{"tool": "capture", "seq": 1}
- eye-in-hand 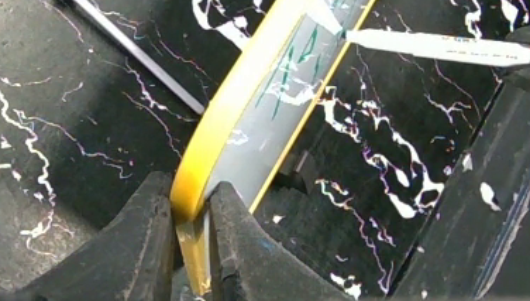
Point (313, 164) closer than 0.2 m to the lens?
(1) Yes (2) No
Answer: 2
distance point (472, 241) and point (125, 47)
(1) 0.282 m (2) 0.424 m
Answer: 1
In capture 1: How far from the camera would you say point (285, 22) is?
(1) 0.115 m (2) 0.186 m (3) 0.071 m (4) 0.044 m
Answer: 1
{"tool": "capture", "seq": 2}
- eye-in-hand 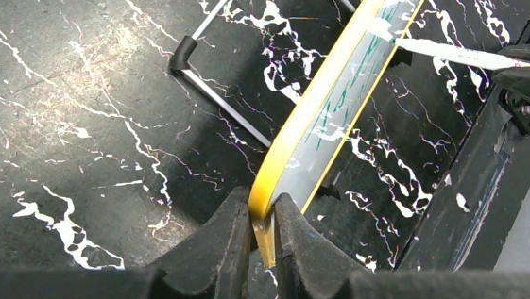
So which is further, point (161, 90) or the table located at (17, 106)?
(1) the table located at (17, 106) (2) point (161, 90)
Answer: 2
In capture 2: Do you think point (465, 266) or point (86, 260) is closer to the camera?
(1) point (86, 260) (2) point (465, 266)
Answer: 1
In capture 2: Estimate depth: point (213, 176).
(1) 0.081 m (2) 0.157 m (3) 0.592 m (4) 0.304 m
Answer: 4
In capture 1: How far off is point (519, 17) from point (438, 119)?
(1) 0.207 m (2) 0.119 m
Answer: 2
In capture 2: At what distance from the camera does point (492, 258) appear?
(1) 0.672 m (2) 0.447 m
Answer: 2
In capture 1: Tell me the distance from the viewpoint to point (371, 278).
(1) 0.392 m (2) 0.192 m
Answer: 1
